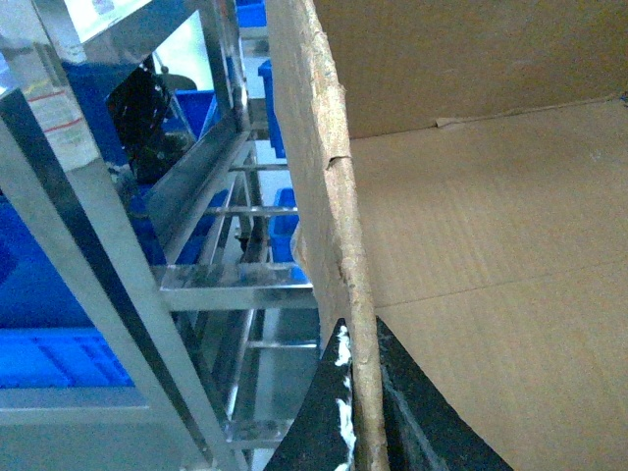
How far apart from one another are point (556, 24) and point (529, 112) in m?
0.10

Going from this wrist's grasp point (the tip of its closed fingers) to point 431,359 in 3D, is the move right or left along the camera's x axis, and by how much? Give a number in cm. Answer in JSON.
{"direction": "right", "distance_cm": 6.1}

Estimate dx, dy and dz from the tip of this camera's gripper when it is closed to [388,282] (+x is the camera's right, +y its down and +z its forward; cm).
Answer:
(3.7, 0.4, 18.1)

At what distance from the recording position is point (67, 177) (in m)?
0.33

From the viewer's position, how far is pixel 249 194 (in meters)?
1.03

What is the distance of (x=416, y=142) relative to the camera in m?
0.34

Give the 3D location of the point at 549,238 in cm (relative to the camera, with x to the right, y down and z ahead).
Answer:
(17.1, -0.4, 29.8)

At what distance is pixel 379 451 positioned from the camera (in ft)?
0.24

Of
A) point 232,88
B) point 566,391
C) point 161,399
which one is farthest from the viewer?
point 232,88

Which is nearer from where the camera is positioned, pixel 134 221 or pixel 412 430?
pixel 412 430

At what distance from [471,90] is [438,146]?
50mm

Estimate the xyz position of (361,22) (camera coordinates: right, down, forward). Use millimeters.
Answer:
(23, -132, 234)

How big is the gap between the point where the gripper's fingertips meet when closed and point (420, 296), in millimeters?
187

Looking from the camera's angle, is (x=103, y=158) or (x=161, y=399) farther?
(x=161, y=399)

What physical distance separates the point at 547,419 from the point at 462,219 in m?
0.15

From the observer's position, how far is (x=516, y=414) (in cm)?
24.3

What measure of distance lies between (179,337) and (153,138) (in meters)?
0.51

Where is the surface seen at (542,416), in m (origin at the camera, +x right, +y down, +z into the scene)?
(0.135, 0.106, 0.242)

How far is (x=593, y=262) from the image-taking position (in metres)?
0.29

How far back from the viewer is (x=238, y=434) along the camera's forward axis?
2.312 feet

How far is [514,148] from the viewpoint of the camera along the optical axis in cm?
33.7

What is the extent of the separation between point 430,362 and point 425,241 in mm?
89

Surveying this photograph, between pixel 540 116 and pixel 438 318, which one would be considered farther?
pixel 540 116

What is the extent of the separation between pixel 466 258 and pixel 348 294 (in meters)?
0.23

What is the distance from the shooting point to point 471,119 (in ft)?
1.14

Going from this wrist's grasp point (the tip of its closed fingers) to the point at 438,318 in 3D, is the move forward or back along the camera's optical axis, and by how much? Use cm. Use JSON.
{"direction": "forward", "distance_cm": 16.9}

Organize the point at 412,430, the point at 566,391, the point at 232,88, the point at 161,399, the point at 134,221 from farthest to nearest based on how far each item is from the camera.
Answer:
the point at 232,88 → the point at 161,399 → the point at 134,221 → the point at 566,391 → the point at 412,430
